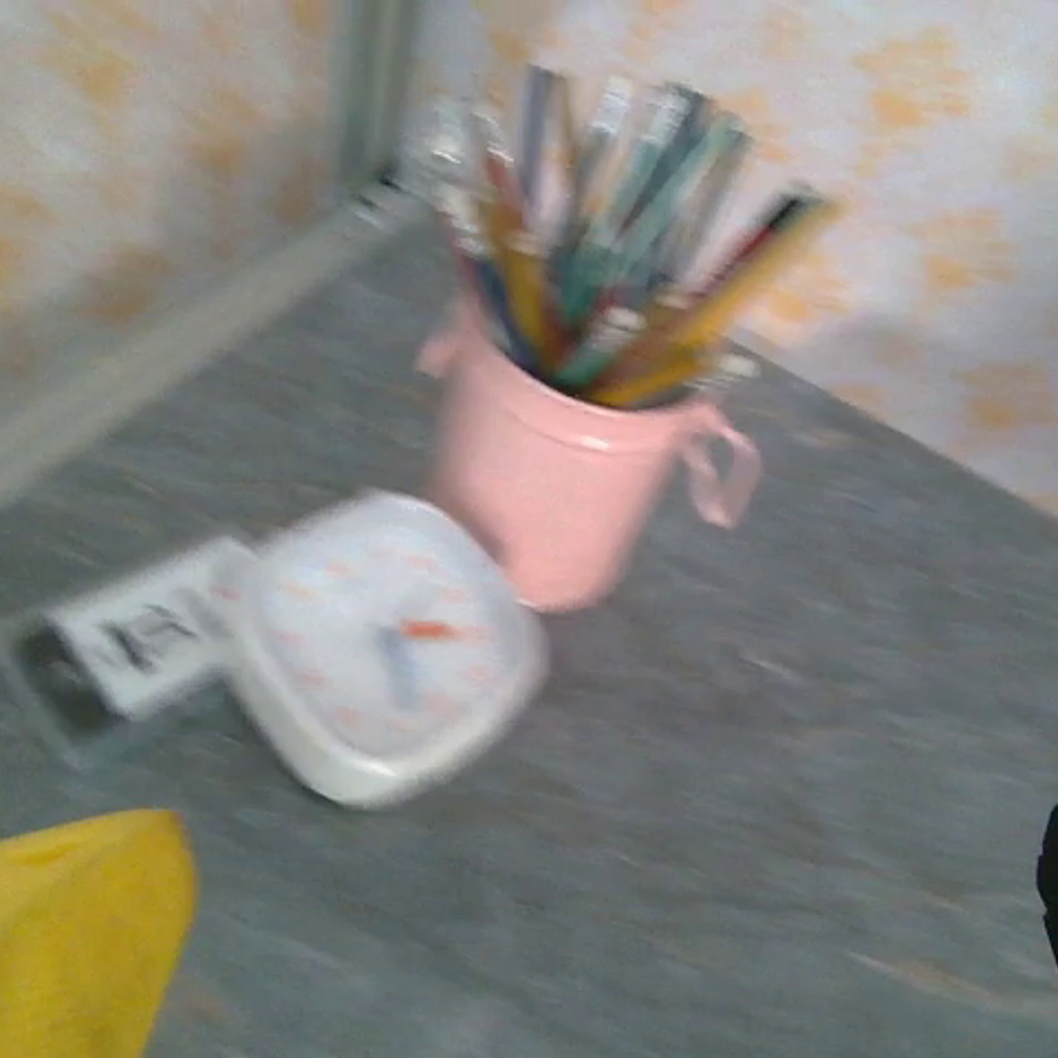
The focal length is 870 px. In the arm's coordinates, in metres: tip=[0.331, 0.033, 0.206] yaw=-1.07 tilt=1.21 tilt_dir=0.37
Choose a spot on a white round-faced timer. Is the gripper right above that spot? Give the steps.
White round-faced timer: at (380, 673)
Spot straight below the gripper: below the image
Error right in the image ≈ -0.025 m
Error up in the image ≈ 0.119 m
Image right, in the arm's axes = (cos(yaw), sin(yaw)) = (cos(-1.07), sin(-1.07)) = (0.480, -0.877)
Image up, in the arm's axes = (-sin(yaw), cos(yaw)) = (0.877, 0.480)
Move = error right * image right + error up * image up = -0.025 * (0.480, -0.877) + 0.119 * (0.877, 0.480) = (0.092, 0.079) m
Target = tip + move = (0.331, 0.033) + (0.092, 0.079) = (0.423, 0.112) m
Length of the move = sqrt(0.092^2 + 0.079^2) = 0.121 m
Lined up (within 0.02 m)? 0.121 >= 0.02, so no
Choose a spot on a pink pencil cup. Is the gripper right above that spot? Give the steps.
Pink pencil cup: at (567, 474)
Spot straight below the gripper: below the image
Error right in the image ≈ 0.025 m
Error up in the image ≈ 0.185 m
Image right, in the arm's axes = (cos(yaw), sin(yaw)) = (cos(-1.07), sin(-1.07)) = (0.480, -0.877)
Image up, in the arm's axes = (-sin(yaw), cos(yaw)) = (0.877, 0.480)
Move = error right * image right + error up * image up = 0.025 * (0.480, -0.877) + 0.185 * (0.877, 0.480) = (0.174, 0.067) m
Target = tip + move = (0.331, 0.033) + (0.174, 0.067) = (0.505, 0.100) m
Length of the move = sqrt(0.174^2 + 0.067^2) = 0.186 m
Lined up (within 0.02 m)? 0.186 >= 0.02, so no
